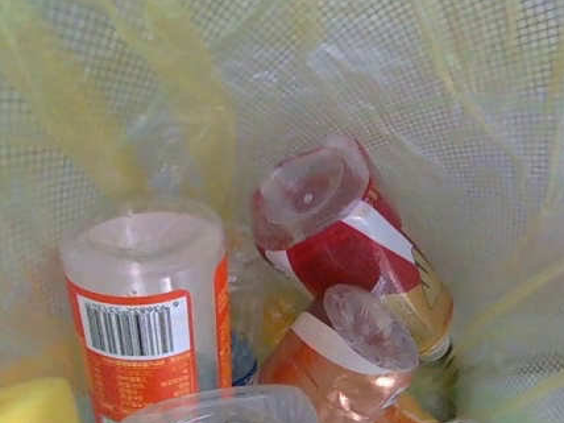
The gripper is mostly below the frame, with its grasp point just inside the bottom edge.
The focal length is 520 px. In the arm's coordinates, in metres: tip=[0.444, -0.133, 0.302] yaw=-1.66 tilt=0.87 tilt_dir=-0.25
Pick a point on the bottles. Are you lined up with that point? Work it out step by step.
Bottles: pixel (338, 241)
Spot straight below the gripper: (285, 416)
Offset right in the picture ~ 0.027 m
Offset up in the picture ~ 0.077 m
Picture right, in the arm's axes = (cos(yaw), sin(yaw)) = (cos(-1.66), sin(-1.66)) = (-0.089, -0.996)
Picture up, in the arm's axes = (-sin(yaw), cos(yaw)) = (0.996, -0.089)
Move = offset right * picture right + offset up * picture up = 0.027 * (-0.089, -0.996) + 0.077 * (0.996, -0.089) = (0.074, -0.034) m
New position = tip + move = (0.444, -0.133) + (0.074, -0.034) = (0.518, -0.167) m
Length of the move = sqrt(0.074**2 + (-0.034)**2) = 0.081 m
Lined up (within 0.02 m)? 0.081 >= 0.02, so no
